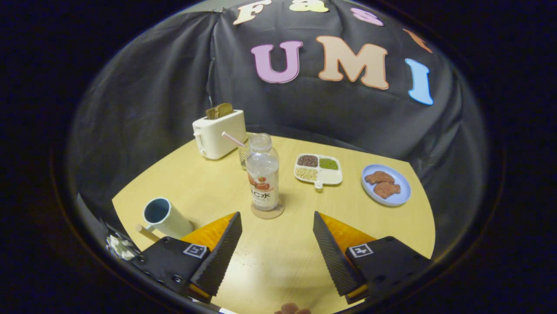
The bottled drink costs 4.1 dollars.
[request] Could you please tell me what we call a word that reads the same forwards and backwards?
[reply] A palindrome
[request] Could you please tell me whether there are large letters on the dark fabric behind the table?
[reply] Yes, there are large, colourful letters on the dark fabric.
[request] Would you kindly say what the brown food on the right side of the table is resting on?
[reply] A round, light blue plate
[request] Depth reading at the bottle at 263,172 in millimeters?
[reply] 248 mm
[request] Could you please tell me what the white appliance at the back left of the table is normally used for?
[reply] Toasting bread
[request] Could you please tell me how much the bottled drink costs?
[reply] 4.1 dollars
